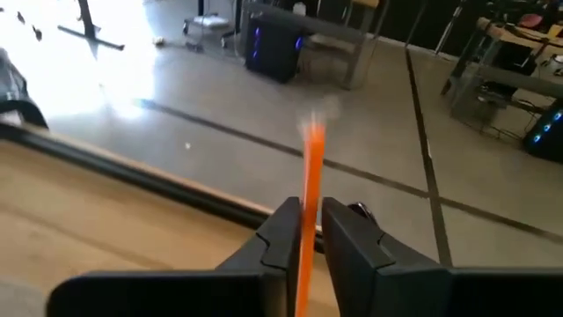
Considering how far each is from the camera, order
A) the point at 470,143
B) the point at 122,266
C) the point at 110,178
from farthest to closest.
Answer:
the point at 470,143 → the point at 110,178 → the point at 122,266

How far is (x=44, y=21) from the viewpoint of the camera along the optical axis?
8.880 feet

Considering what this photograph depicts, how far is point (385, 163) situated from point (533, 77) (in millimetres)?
1916

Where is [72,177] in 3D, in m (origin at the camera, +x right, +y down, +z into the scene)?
(-0.300, 0.025, 0.398)

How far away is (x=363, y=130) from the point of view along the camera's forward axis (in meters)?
2.324

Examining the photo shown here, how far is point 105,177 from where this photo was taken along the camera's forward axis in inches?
16.11

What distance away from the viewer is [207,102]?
216.2 cm

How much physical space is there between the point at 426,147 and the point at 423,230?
0.955 meters

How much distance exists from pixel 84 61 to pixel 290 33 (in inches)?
66.92

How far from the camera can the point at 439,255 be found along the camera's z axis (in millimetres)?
1461

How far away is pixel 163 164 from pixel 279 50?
1.530 meters

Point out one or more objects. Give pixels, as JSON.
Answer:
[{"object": "thin orange utensil", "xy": [312, 167]}]

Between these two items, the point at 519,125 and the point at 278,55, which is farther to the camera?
the point at 519,125

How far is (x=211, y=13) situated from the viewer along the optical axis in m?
3.364

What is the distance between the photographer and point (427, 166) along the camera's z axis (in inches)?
82.26

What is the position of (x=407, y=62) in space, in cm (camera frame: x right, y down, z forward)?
(173.4, -137.3, 403.5)

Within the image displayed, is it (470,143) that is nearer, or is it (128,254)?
(128,254)

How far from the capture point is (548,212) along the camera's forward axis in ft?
6.331
